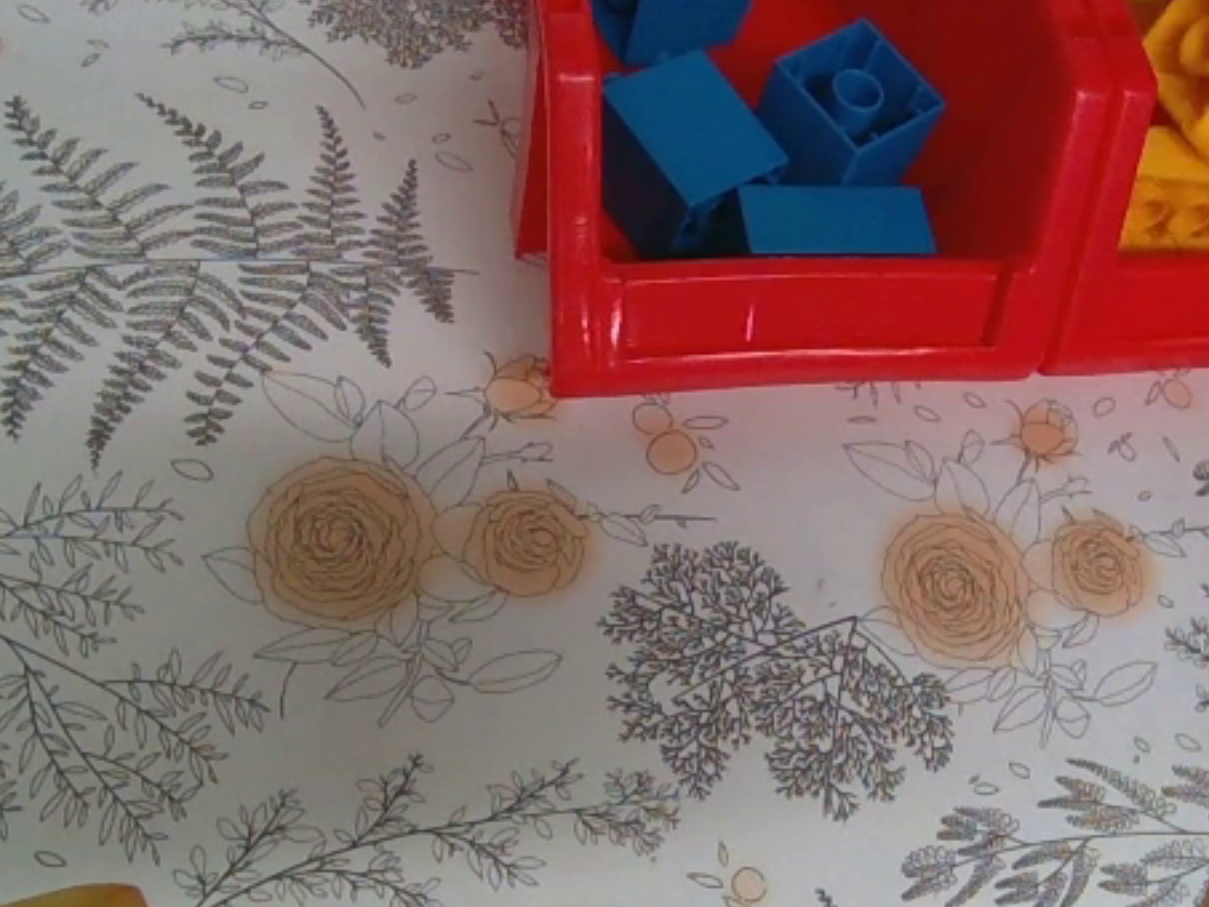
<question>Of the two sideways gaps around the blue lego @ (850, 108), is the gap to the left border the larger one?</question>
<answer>Yes</answer>
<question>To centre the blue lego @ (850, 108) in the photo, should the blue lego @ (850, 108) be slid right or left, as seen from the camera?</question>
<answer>Left</answer>
